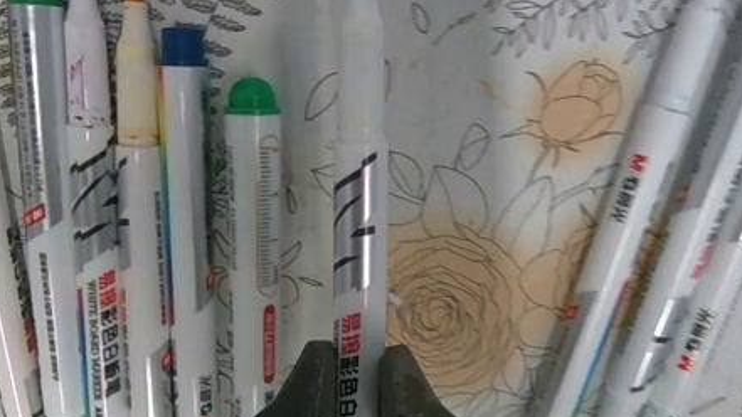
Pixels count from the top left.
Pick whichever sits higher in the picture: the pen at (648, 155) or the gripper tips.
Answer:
The pen at (648, 155)
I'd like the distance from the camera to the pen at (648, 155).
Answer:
15.4 cm
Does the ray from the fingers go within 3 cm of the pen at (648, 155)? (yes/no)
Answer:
No
